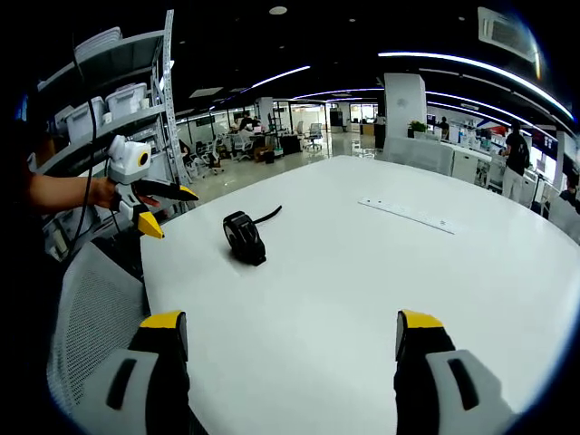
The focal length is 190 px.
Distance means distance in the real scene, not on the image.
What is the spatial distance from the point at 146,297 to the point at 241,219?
28.3cm

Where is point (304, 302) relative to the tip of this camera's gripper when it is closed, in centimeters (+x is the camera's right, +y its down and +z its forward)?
(1.3, 5.5, 14.3)

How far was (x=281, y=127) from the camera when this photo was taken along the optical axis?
17.437 ft

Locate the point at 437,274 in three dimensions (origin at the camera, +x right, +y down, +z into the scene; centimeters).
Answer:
(25.8, 9.0, 26.5)

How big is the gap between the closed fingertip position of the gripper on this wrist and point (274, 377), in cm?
12.7

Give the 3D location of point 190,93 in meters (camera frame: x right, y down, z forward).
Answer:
(-2.896, -3.661, 3.886)

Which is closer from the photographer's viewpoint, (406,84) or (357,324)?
(357,324)

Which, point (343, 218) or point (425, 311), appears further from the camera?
point (343, 218)

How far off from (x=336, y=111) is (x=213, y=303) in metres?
6.31

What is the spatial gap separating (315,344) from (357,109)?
6569 millimetres

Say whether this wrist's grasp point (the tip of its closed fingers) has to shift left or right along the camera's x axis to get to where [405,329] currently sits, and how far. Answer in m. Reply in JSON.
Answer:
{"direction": "right", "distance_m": 0.054}

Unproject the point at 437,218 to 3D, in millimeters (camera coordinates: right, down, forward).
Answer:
(389, -14, 414)

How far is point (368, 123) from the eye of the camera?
16.904ft

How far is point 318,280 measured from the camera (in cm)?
30.3

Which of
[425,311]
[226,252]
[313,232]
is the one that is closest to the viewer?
[425,311]

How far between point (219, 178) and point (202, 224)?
3791mm

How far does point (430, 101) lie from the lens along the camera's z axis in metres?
3.95

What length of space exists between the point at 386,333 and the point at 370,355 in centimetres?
4.0

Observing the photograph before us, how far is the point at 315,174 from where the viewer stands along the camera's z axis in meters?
0.82

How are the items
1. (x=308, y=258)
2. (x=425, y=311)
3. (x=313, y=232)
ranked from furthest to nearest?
(x=313, y=232)
(x=308, y=258)
(x=425, y=311)

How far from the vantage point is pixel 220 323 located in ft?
0.79

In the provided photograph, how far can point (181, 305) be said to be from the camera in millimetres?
268

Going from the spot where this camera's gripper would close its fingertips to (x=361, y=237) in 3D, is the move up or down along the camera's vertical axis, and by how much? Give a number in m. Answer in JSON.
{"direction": "up", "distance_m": 0.032}

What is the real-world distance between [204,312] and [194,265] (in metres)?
0.13

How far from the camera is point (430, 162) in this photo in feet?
2.70

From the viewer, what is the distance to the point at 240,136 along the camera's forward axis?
15.716 ft
